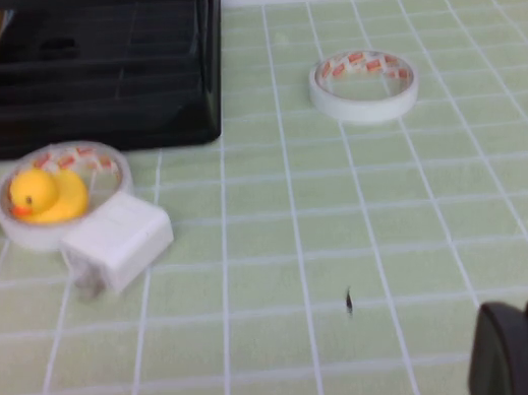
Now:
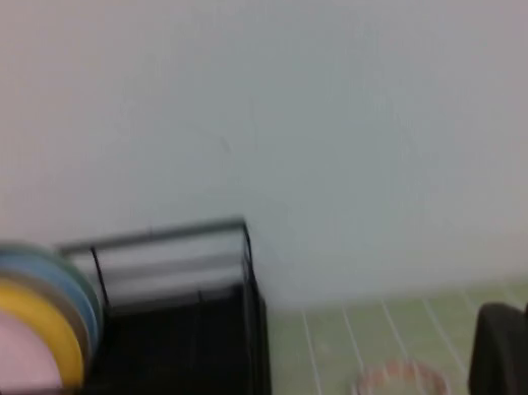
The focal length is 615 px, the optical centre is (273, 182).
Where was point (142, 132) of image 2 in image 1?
out of view
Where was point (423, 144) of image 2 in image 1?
out of view
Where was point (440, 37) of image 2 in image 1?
out of view
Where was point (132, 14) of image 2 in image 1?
out of view
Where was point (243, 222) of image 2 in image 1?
out of view
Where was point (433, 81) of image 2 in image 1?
out of view
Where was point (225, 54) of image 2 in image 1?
out of view
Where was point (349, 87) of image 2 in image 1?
out of view
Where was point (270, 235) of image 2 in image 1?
out of view
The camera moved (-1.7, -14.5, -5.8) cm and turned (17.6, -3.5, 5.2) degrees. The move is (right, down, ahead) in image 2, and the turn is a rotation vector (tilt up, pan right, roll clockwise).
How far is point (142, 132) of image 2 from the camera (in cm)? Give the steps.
Match in image 1: out of view, so can't triangulate
Estimated depth ≈ 66.8 cm
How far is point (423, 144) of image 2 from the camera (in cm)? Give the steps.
Match in image 1: out of view, so can't triangulate
Estimated depth ≈ 69.3 cm
